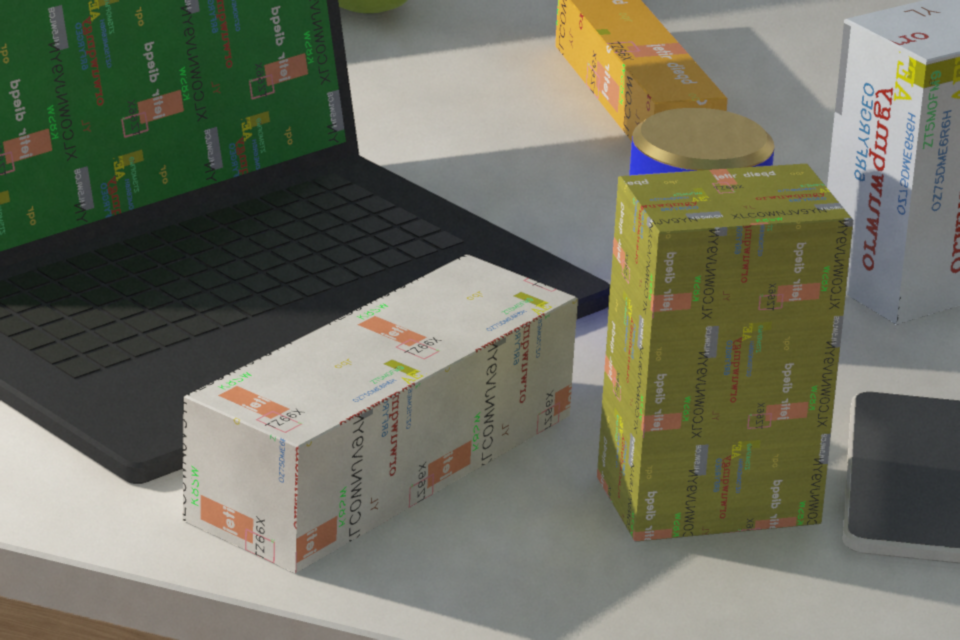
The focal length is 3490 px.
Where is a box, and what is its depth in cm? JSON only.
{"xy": [376, 411], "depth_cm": 162.1}
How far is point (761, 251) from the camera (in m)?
1.597
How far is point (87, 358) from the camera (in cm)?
176.7
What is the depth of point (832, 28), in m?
2.246
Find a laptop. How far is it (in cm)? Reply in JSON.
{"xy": [194, 211], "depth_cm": 192.7}
